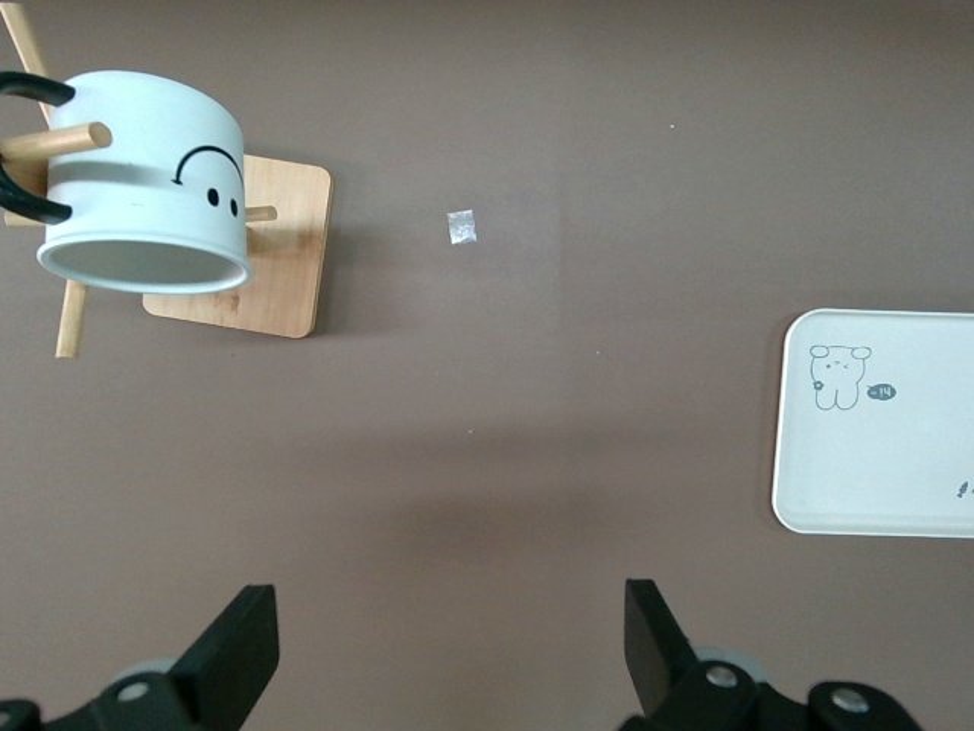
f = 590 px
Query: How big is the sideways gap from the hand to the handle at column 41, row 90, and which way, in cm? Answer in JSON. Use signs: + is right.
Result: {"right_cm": -18.9}
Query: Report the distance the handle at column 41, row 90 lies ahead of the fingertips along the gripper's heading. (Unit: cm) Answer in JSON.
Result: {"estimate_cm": 11.1}
